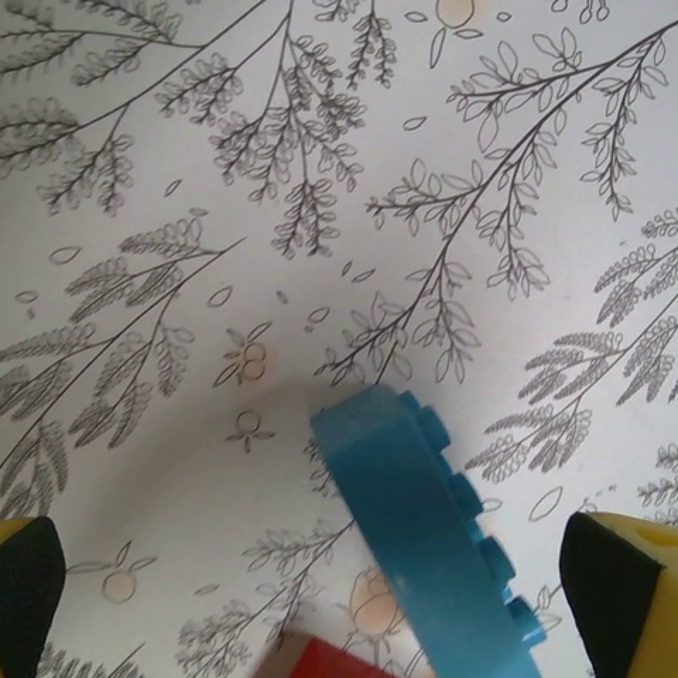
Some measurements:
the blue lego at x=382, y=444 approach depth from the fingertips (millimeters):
15
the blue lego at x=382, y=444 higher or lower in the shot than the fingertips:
higher
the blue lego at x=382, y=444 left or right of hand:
right
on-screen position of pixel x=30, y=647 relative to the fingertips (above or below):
below
